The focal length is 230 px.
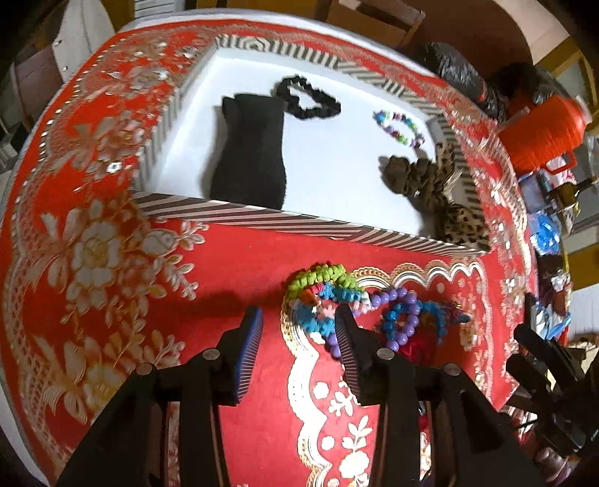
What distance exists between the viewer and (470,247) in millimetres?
176

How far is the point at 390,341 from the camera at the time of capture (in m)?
0.15

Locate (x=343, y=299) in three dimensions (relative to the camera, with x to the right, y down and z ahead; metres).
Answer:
(0.030, 0.033, 0.153)

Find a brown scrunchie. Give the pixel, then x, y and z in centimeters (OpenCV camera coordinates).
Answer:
[408,174], at (10.9, -7.7, 20.4)

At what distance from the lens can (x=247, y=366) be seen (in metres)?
0.08

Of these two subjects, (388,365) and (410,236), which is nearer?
(388,365)

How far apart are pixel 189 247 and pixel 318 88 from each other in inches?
8.33

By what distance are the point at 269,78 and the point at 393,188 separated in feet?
0.60

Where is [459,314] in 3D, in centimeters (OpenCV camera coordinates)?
(16.0, 6.3, 18.5)

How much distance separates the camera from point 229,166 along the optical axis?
13.4 centimetres

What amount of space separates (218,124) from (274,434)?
25.0cm

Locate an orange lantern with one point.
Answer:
(543, 131)

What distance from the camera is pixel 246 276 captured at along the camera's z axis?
0.15 m

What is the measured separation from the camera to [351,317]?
106 mm

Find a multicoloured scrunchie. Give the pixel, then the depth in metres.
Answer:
(322, 290), 0.154 metres

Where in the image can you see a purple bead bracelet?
(401,318)

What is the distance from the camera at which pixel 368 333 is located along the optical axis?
93 mm

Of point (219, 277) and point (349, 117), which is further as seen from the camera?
point (349, 117)

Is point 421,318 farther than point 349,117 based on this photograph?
No

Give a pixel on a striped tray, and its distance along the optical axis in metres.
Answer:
(262, 219), 0.140 metres

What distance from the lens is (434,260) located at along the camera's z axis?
0.21 m

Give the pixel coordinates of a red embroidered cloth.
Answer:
(94, 262)

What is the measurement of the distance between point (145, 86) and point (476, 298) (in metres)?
0.46
